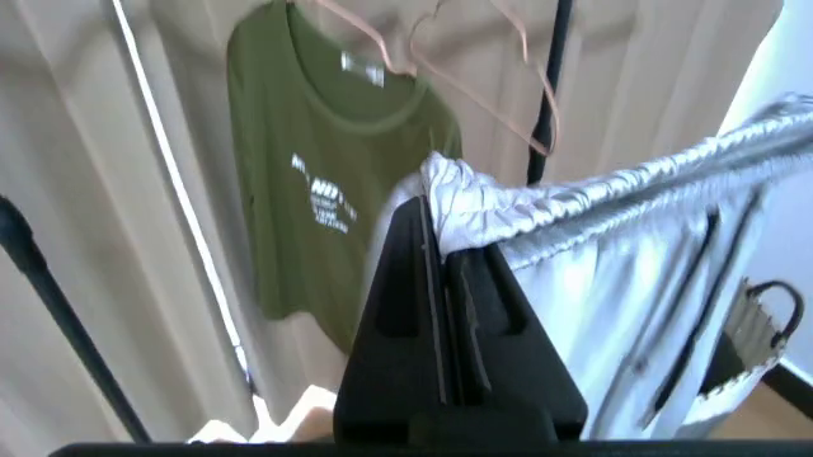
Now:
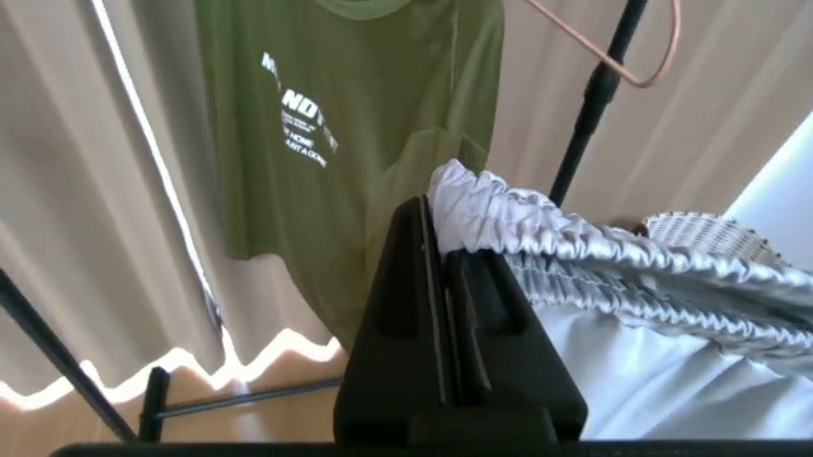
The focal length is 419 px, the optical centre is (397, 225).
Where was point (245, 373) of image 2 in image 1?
[279, 434]
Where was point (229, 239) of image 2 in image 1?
[264, 305]
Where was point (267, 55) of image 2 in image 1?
[296, 155]
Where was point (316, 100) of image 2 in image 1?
[338, 185]
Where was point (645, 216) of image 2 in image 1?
hidden
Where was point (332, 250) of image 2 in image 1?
[357, 298]
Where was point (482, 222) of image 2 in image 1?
moved
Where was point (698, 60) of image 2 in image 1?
[618, 109]
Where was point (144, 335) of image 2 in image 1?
[184, 412]
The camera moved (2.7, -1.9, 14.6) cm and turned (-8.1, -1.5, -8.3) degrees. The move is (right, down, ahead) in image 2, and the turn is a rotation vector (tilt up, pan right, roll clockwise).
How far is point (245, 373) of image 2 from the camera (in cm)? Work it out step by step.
Match in image 1: (279, 434)
Lens distortion: small
Corrected for the turn = (279, 434) rotated by (8.1, 1.5, 8.3) degrees = (274, 347)
Shift in x = 274 − 245 = 29 px
Pixels from centre = 274 − 397 = -123 px
Depth = (focal length × move right − pixels from centre × move ahead) ÷ shift = (419 × 2.7 − (-123) × 14.6) ÷ 29 = (1131.3 − (-1795.8)) ÷ 29 = 2927.1 ÷ 29 = 100.9 cm
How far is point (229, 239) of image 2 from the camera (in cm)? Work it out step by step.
Match in image 1: (264, 305)
Lens distortion: small
Corrected for the turn = (264, 305) rotated by (8.1, 1.5, 8.3) degrees = (272, 226)
Shift in x = 272 − 229 = 43 px
Pixels from centre = 272 − 397 = -125 px
Depth = (focal length × move right − pixels from centre × move ahead) ÷ shift = (419 × 2.7 − (-125) × 14.6) ÷ 43 = (1131.3 − (-1825)) ÷ 43 = 2956.3 ÷ 43 = 68.8 cm
